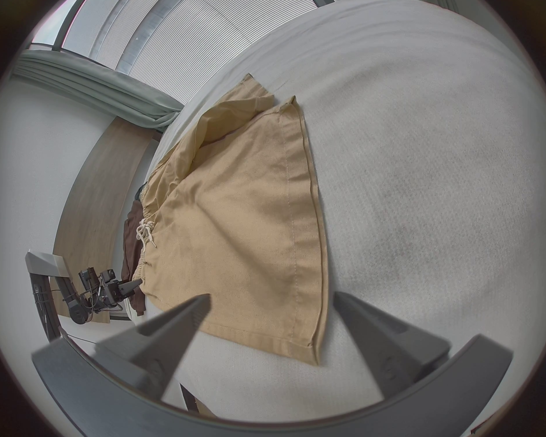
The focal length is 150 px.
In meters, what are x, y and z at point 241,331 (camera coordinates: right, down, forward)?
(-0.029, 0.104, 0.117)

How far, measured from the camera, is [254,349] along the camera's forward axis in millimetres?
105

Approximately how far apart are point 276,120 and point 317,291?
0.568 feet

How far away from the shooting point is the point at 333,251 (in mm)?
95

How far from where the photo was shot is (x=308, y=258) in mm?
103

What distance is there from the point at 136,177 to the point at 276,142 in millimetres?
1224

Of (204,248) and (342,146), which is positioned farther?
(204,248)

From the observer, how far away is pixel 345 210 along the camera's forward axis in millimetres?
96

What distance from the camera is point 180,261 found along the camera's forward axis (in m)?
0.209

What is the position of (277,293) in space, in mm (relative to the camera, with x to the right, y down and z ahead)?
(3, 59, 109)

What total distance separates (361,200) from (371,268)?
4.4 cm

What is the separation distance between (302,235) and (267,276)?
44mm

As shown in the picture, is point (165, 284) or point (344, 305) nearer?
point (344, 305)

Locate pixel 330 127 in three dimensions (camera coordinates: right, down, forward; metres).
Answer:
(0.051, -0.081, 0.117)

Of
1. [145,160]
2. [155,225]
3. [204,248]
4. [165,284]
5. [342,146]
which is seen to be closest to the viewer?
[342,146]

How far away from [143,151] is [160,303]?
4.121ft

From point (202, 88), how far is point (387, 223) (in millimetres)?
1290

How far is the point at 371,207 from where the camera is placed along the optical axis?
86mm

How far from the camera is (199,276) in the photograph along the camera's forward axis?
0.171 m

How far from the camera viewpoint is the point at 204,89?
26.29 inches

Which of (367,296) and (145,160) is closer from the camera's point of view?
(367,296)

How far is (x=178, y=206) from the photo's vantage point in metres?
0.249

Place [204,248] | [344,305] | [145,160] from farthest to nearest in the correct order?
[145,160] → [204,248] → [344,305]
